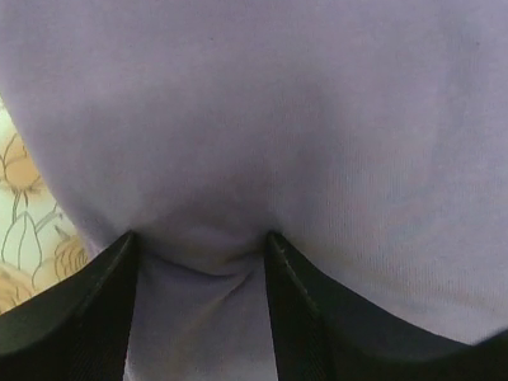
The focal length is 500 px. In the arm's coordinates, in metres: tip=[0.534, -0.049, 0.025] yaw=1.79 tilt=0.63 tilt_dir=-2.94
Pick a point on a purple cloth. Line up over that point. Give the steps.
Purple cloth: at (354, 62)
Where the gripper would land: (200, 240)
Gap right in the picture: about 0.044 m
Gap up in the picture: about 0.053 m
Picture right, in the arm's axes = (cos(yaw), sin(yaw)) = (cos(1.79), sin(1.79)) = (-0.217, 0.976)
Picture up, in the arm's axes = (-sin(yaw), cos(yaw)) = (-0.976, -0.217)
Move = gap right * picture right + gap up * picture up = 0.044 * (-0.217, 0.976) + 0.053 * (-0.976, -0.217) = (-0.061, 0.031) m
Goal = tip + move = (0.534, -0.049) + (-0.061, 0.031) = (0.473, -0.018) m
Distance to move = sqrt((-0.061)^2 + 0.031^2) = 0.068 m
Lined up already (within 0.02 m)? 0.068 >= 0.02, so no
